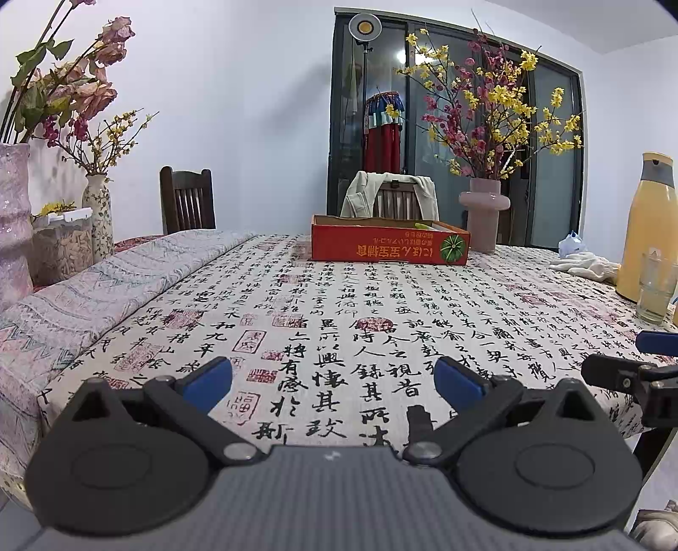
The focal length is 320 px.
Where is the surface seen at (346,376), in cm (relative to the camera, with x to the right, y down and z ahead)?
(0.9, 7.2, 23.4)

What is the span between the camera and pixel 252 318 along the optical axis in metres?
0.326

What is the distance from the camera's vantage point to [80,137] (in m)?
0.365

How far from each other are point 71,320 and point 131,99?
76.2 centimetres

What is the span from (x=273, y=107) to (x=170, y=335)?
1.978m

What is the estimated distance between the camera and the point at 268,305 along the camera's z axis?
1.199ft

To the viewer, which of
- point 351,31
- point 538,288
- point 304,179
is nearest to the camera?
point 538,288

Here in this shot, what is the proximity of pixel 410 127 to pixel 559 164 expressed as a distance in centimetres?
140.0

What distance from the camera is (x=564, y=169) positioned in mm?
2104

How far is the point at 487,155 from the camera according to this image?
71.5 centimetres

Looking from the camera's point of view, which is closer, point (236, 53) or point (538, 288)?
point (538, 288)

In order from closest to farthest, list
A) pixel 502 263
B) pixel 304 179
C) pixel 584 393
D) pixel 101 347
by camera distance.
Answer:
pixel 584 393, pixel 101 347, pixel 502 263, pixel 304 179

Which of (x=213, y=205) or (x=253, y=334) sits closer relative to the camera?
(x=253, y=334)

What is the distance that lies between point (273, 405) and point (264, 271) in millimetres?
336

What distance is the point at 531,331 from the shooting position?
310 mm

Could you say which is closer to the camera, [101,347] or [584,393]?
[584,393]

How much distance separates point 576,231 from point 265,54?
9.467 ft

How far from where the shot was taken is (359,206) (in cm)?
144.7

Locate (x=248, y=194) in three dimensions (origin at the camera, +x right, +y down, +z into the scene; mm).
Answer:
(-559, -559, 1951)

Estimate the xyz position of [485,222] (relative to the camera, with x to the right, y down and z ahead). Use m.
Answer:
(0.390, -0.152, 0.748)

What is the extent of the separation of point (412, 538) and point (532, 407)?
0.204ft

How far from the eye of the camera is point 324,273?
515 millimetres

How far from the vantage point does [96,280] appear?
380mm
